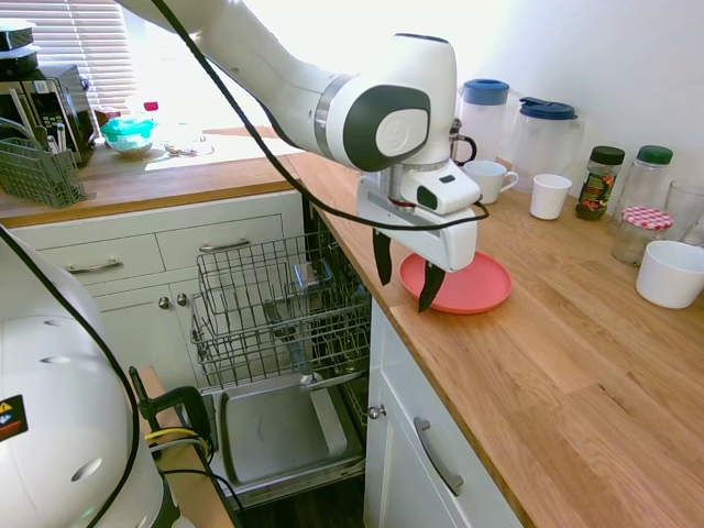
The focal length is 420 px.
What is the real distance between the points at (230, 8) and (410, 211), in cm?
32.0
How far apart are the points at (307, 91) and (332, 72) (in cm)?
3.6
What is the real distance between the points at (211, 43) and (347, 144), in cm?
14.4
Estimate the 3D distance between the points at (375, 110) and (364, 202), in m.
0.233
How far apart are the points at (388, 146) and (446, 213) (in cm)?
11.2
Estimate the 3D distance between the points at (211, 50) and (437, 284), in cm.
38.6
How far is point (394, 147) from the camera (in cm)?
42.1
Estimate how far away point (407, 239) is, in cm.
56.7
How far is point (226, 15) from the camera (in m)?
0.297
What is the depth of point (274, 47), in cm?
42.7
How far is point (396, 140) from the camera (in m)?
0.419
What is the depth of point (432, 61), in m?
0.433
